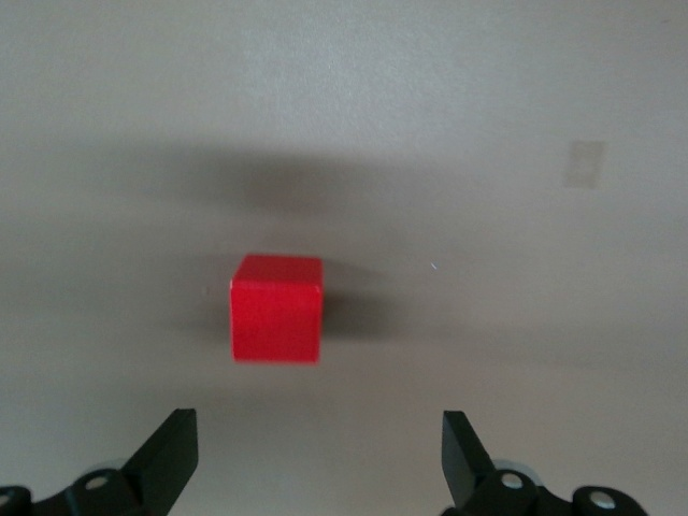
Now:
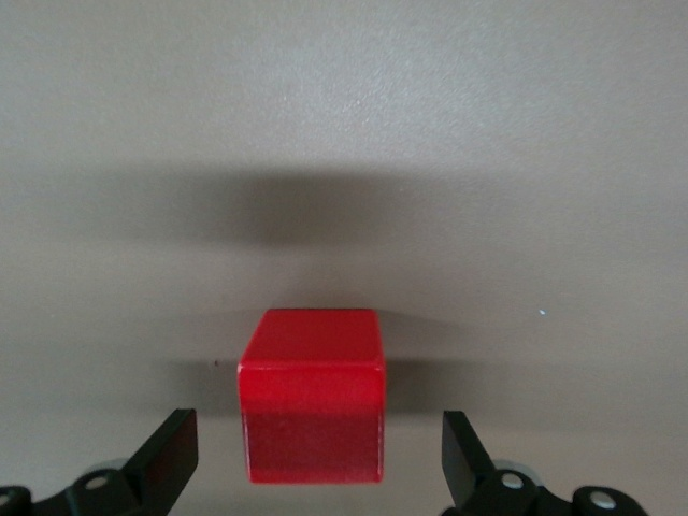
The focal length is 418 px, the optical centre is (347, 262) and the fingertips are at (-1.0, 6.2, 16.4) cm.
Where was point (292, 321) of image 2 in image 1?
[265, 261]
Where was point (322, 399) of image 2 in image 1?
[283, 309]
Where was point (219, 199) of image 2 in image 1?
[213, 168]
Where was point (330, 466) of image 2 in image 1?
[286, 351]
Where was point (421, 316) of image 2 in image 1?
[353, 263]
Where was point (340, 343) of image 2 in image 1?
[296, 274]
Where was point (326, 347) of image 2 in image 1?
[287, 276]
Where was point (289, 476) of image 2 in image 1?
[260, 357]
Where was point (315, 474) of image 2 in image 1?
[276, 356]
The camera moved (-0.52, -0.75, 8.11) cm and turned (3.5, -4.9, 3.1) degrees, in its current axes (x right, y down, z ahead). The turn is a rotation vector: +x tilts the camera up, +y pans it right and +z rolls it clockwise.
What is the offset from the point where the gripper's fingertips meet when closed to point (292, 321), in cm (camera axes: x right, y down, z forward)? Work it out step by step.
In image 1: (265, 261)
Lens distortion: small
Without the rotation = (265, 261) rotated by (-3.5, 4.9, -3.1) degrees = (302, 290)
Disparity in y = 290 − 321 = -31 px
Pixels from centre = 290 − 262 = 28 px
Depth = (focal length × move down − pixels from centre × move ahead) ÷ disparity = (418 × (-0.75) − 28 × 8.11) ÷ (-31) = (-313.5 − 227.08) ÷ (-31) = -540.58 ÷ (-31) = 17.4 cm
Right of the camera = (x − centre x) × depth ÷ focal length = (292 − 347) × 17.4 ÷ 418 = -2.3 cm
Down from the camera = (y − centre y) × depth ÷ focal length = (321 − 262) × 17.4 ÷ 418 = 2.5 cm
From the fingertips = (right, down, depth) − fingertips = (-2.3, 2.5, 17.4) − (-1.0, 6.2, 16.4) = (-1.3, -3.7, 1.0) cm
Would closing now pinch that exact spot? no
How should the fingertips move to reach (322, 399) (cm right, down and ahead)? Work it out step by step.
In image 1: (283, 309)
Lens distortion: small
Without the rotation = (283, 309) rotated by (-3.5, 4.9, -3.1) degrees = (322, 337)
Disparity in y = 337 − 399 = -62 px
Pixels from centre = 337 − 262 = 75 px
Depth = (focal length × move down − pixels from centre × move ahead) ÷ disparity = (418 × (-0.75) − 75 × 8.11) ÷ (-62) = (-313.5 − 608.25) ÷ (-62) = -921.75 ÷ (-62) = 14.9 cm
Right of the camera = (x − centre x) × depth ÷ focal length = (322 − 347) × 14.9 ÷ 418 = -0.9 cm
Down from the camera = (y − centre y) × depth ÷ focal length = (399 − 262) × 14.9 ÷ 418 = 4.9 cm
From the fingertips = (right, down, depth) − fingertips = (-0.9, 4.9, 14.9) − (-1.0, 6.2, 16.4) = (0.1, -1.3, -1.5) cm
Would closing now pinch that exact spot? maybe
